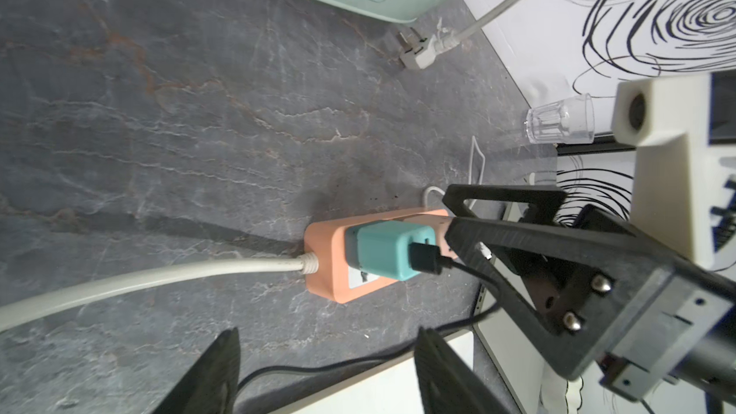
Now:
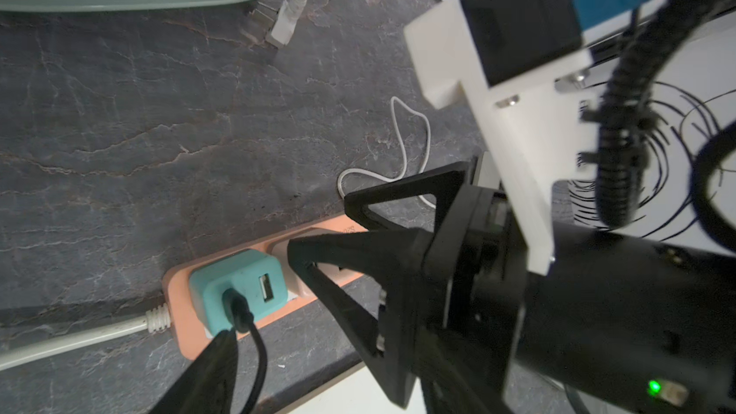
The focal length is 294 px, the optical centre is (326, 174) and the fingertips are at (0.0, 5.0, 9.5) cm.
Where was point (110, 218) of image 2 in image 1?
[287, 175]
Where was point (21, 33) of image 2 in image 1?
out of view
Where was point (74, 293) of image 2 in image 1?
[257, 231]
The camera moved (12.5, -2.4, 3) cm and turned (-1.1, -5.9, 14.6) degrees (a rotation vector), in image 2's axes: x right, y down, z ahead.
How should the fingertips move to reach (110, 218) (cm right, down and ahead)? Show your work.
In image 1: (287, 175)
Lens distortion: small
Corrected for the turn = (287, 175) rotated by (1.1, 5.9, -14.6) degrees = (318, 175)
Shift in x = 318 - 110 = 208 px
Pixels from centre = 318 - 326 = -8 px
Depth = (focal length * move right - pixels from centre * move ahead) / shift = (294 * 12.5 - (-8) * 3) / 208 = (3675 - (-24)) / 208 = 3699 / 208 = 17.8 cm
Right of the camera: about -13.1 cm
Down from the camera: about 2.5 cm
From the fingertips = (right, down, depth) - fingertips = (-13.1, 2.5, 17.8) - (0.0, 5.0, 9.5) = (-13.1, -2.5, 8.3) cm
If I closed now, would that point be between the fingertips? no
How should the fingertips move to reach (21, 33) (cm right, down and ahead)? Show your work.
In image 1: out of view, so can't triangulate
Depth by eye: about 17.0 cm
Right of the camera: about -17.7 cm
Down from the camera: about -7.7 cm
From the fingertips = (right, down, depth) - fingertips = (-17.7, -7.7, 17.0) - (0.0, 5.0, 9.5) = (-17.7, -12.7, 7.5) cm
If I closed now, would that point be between the fingertips? no
